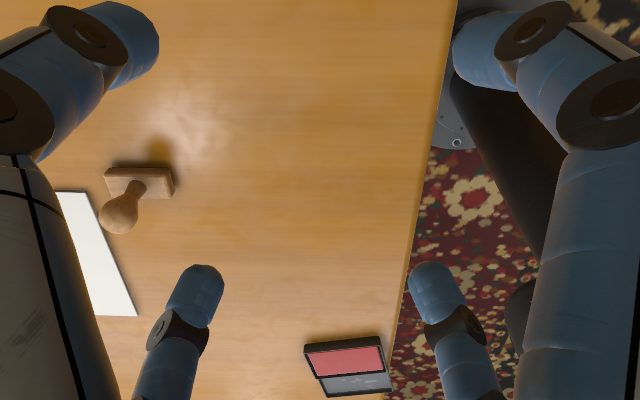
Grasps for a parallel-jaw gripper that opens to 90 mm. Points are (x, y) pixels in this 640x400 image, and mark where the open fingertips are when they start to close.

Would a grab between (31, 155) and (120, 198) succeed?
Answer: No

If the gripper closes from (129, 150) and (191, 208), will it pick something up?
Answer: No

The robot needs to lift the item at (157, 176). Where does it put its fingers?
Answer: [[87, 183], [160, 226]]

